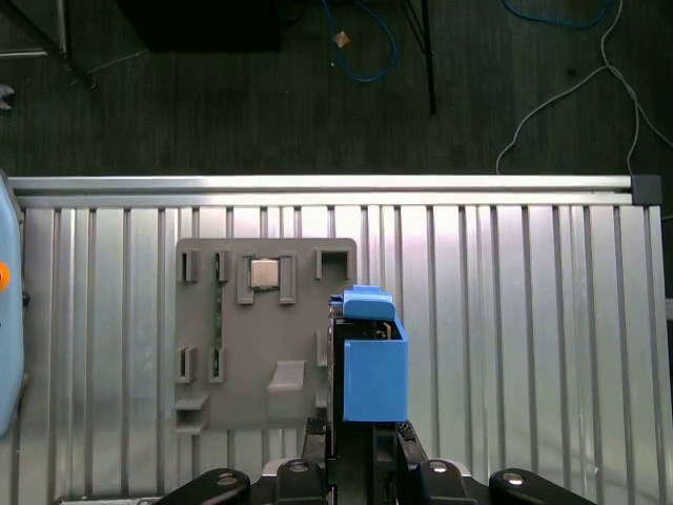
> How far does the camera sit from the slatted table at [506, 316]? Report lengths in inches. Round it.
I'd say 20 in.
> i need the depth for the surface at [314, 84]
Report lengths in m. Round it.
1.34 m from the camera.
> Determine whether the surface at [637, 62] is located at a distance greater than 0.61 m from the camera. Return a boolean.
true
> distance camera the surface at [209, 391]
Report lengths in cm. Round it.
About 47 cm.
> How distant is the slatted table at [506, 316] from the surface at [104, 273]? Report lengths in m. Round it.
Around 0.47 m, point to point.
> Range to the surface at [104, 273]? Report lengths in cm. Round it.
47 cm, roughly.
